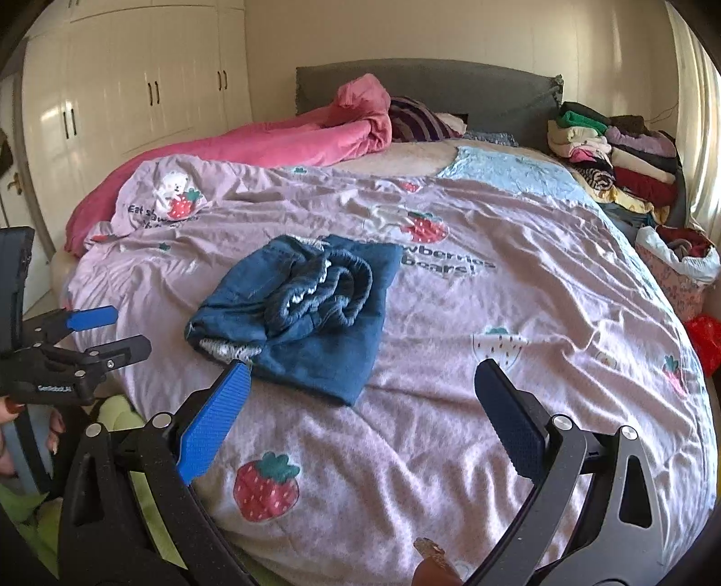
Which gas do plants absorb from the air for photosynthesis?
Carbon dioxide
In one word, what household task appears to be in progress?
Folding
I need to know if the spot at pixel (282, 520) is closer than 3 inches to the camera. Return JSON.
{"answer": false}
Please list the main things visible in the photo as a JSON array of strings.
["bed", "headboard", "wardrobe", "blue denim garment", "strawberry-print bedding", "pink blanket", "pile of clothes", "curtain", "gripper"]
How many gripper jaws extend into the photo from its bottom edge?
Two gripper jaws extend into the photo from the bottom edge.
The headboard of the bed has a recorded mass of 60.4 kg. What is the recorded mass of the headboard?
60.4 kg
Say which is more distant from the camera: the bed cover at (519, 288) or the point at (311, 311). Return JSON.
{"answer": "bed cover"}
Please report the distance between the lens and the spot at pixel (433, 347). Use inches. Return JSON.
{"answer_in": 9.8}
What depth does the camera see the grey headboard at (451, 84) at, in inches? Return JSON.
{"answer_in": 59.7}
